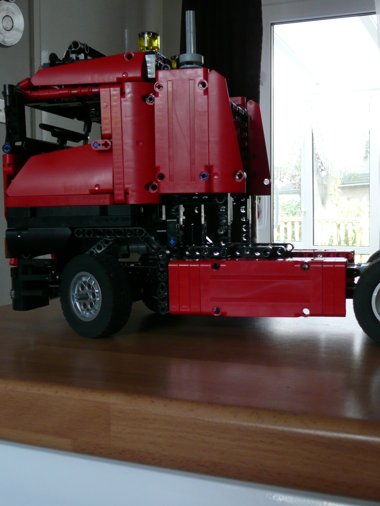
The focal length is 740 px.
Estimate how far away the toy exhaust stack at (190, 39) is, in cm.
55.6
